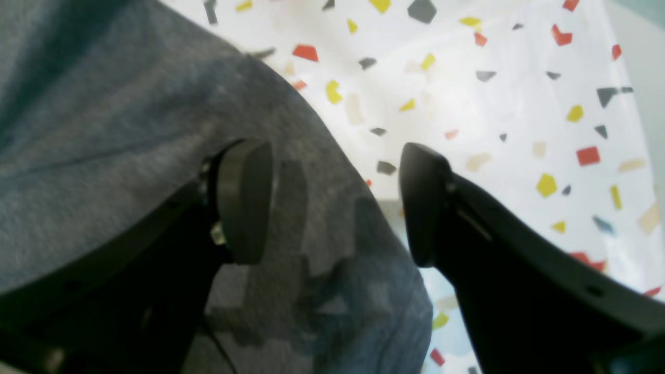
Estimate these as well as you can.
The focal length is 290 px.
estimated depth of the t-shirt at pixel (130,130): 133 millimeters.
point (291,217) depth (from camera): 131 millimeters.
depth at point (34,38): 140 millimeters.
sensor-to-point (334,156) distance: 136 millimeters.
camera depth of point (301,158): 131 millimeters.
